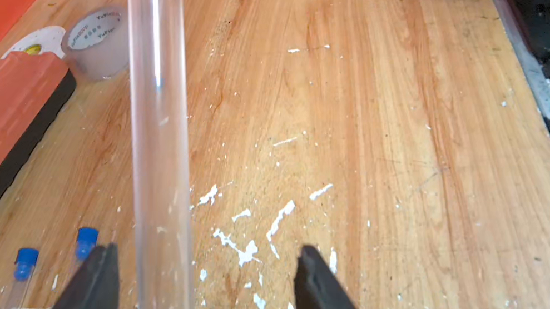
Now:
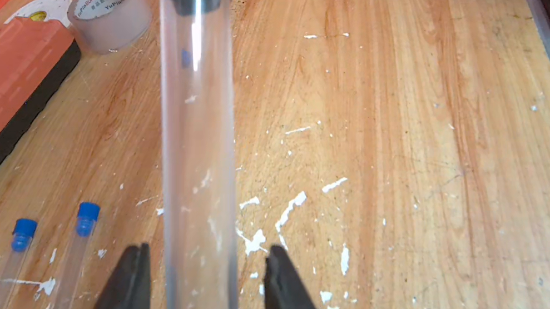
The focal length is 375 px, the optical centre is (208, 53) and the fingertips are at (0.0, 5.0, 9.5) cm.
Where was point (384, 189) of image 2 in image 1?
[368, 192]
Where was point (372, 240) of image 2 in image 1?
[358, 242]
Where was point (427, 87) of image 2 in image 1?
[405, 91]
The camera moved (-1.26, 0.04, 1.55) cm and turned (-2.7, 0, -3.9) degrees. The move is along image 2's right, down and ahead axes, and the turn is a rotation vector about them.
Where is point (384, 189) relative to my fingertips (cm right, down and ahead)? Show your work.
Same point in image 1: (368, 192)
Lens distortion: small
Without the rotation = (368, 192) rotated by (2.7, 0, 3.9) degrees = (356, 183)
Disparity in x = 356 − 384 = -28 px
Pixels from centre = 356 − 208 = 148 px
Depth = (focal length × move right − pixels from centre × move ahead) / disparity = (375 × (-1.26) − 148 × 1.55) / (-28) = (-472.5 − 229.4) / (-28) = -701.9 / (-28) = 25.1 cm
Right of the camera ≈ 11.7 cm
Down from the camera ≈ 8.5 cm
Offset = (right, down, depth) − fingertips = (11.7, 8.5, 25.1) − (0.0, 5.0, 9.5) = (11.7, 3.5, 15.6) cm
Would the fingertips close on that exact spot? no
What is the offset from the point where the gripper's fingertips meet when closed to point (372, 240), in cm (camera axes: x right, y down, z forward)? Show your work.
Same point in image 1: (358, 242)
Lens distortion: small
Without the rotation = (358, 242) rotated by (2.7, 0, 3.9) degrees = (342, 230)
Disparity in x = 342 − 372 = -30 px
Pixels from centre = 342 − 208 = 134 px
Depth = (focal length × move right − pixels from centre × move ahead) / disparity = (375 × (-1.26) − 134 × 1.55) / (-30) = (-472.5 − 207.7) / (-30) = -680.2 / (-30) = 22.7 cm
Right of the camera ≈ 9.9 cm
Down from the camera ≈ 10.6 cm
Offset = (right, down, depth) − fingertips = (9.9, 10.6, 22.7) − (0.0, 5.0, 9.5) = (9.9, 5.6, 13.2) cm
Would the fingertips close on that exact spot? no
